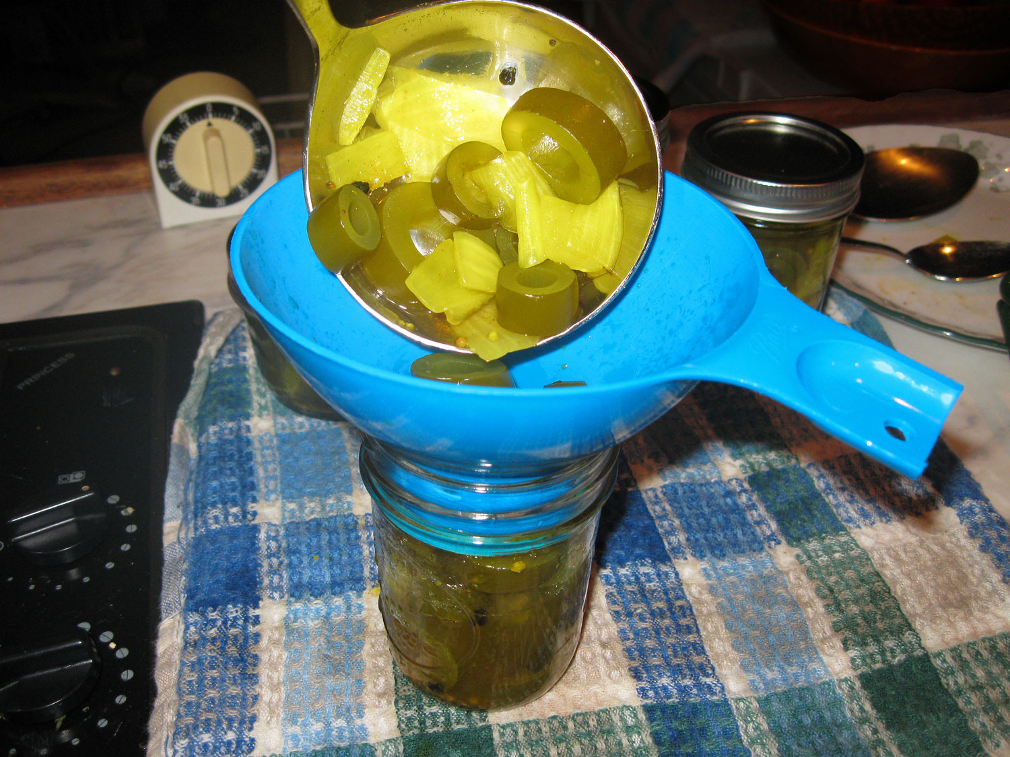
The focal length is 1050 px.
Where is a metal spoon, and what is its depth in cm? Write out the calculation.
Position in the image: (913, 182)
Edge pixels: (860, 195), (978, 167)
Size in the image = √((978 − 860)² + (195 − 167)²) = 121 px
Physical size ≈ 6.1 cm
Distance from the camera = focal length × physical size / size in the image = 1050 × 6.1 / 121 = 52.9 cm
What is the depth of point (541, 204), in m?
0.313
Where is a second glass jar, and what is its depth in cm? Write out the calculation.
Position in the image: (782, 189)
Edge pixels: (725, 114), (834, 258)
Size in the image = √((834 − 725)² + (258 − 114)²) = 181 px
Physical size ≈ 7.1 cm
Distance from the camera = focal length × physical size / size in the image = 1050 × 7.1 / 181 = 41.2 cm
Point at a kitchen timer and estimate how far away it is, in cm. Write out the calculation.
Position in the image: (206, 149)
Edge pixels: (204, 72), (208, 219)
Size in the image = √((208 − 204)² + (219 − 72)²) = 147 px
Physical size ≈ 7.3 cm
Distance from the camera = focal length × physical size / size in the image = 1050 × 7.3 / 147 = 52.1 cm
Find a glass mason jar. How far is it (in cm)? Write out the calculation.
Position in the image: (484, 568)
Edge pixels: (482, 463), (486, 708)
Size in the image = √((486 − 482)² + (708 − 463)²) = 245 px
Physical size ≈ 7.3 cm
Distance from the camera = focal length × physical size / size in the image = 1050 × 7.3 / 245 = 31.3 cm
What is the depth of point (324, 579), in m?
0.363
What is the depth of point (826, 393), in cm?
23.9
